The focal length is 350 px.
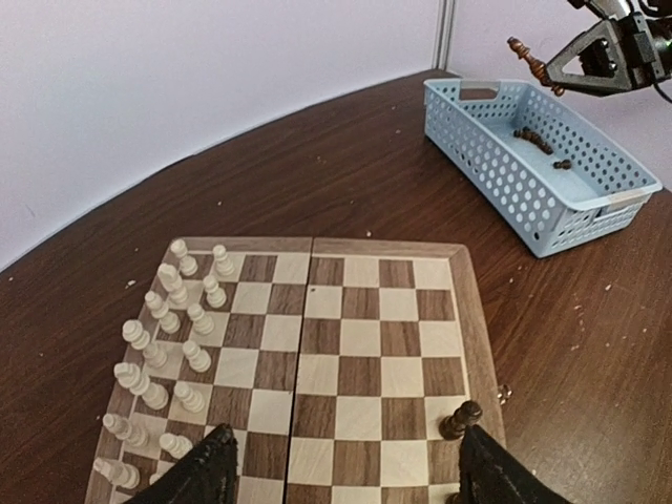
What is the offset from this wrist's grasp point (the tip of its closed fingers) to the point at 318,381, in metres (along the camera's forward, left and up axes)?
(0.139, 0.019, -0.029)

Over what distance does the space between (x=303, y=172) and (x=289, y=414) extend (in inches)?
11.93

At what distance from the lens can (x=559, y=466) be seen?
0.204 meters

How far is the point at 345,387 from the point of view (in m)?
0.229

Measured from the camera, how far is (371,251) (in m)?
0.311

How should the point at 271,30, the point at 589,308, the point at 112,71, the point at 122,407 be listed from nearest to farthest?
the point at 122,407 < the point at 589,308 < the point at 112,71 < the point at 271,30

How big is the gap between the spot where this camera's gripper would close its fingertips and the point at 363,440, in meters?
0.128

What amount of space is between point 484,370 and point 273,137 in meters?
0.424

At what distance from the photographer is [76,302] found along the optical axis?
29.9 cm

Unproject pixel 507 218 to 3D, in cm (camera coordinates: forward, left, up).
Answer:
(36.6, -18.1, 4.9)

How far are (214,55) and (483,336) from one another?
49.4cm

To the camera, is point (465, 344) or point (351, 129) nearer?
point (465, 344)

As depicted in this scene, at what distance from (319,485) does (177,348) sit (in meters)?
0.146

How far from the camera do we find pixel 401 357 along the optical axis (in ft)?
0.803

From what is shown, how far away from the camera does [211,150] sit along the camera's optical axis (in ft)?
1.558

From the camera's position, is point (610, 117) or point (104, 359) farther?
point (610, 117)

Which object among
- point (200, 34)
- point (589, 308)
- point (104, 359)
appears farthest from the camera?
point (200, 34)

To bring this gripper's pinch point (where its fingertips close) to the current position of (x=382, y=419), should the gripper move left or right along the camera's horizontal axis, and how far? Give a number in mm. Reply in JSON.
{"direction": "right", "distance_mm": 23}

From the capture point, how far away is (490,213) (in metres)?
0.384

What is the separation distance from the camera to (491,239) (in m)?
0.356

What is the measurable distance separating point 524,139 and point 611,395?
416mm

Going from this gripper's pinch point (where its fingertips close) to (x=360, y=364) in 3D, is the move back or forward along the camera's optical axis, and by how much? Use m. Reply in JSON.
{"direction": "forward", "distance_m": 0.148}

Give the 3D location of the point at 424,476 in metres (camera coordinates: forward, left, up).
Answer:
(0.189, -0.049, -0.133)

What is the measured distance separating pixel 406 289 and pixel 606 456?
22.5 cm

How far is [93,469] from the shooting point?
0.582ft

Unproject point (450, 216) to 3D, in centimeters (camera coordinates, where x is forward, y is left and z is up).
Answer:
(37.9, -11.7, 5.1)

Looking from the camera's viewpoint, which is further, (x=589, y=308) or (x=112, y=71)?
(x=112, y=71)
